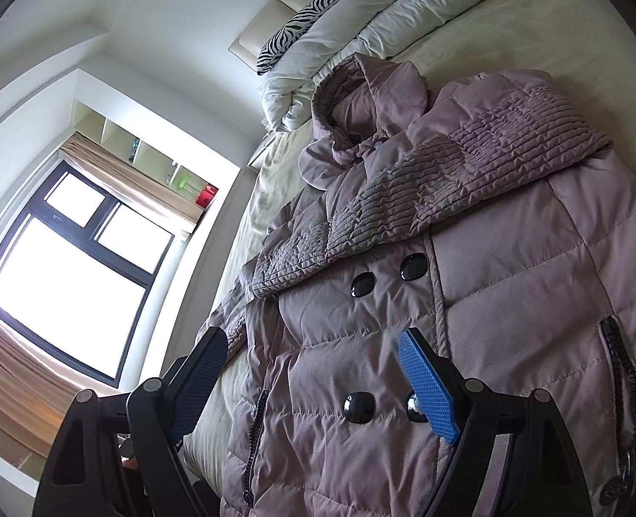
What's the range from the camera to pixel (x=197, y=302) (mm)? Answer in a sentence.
The camera is separated from pixel (x=197, y=302) by 1254 mm.
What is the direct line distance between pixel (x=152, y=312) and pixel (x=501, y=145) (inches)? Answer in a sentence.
The vector from pixel (x=152, y=312) to pixel (x=501, y=145) has a length of 89.5 in.
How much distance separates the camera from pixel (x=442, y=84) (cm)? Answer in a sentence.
In camera coordinates, pixel (x=442, y=84) has a depth of 35.4 cm.
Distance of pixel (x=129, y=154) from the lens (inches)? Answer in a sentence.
Along the camera's viewing axis, pixel (x=129, y=154) is 69.6 in out.
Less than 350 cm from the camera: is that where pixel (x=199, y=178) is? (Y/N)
Y
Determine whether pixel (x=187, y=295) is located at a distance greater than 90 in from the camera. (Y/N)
N
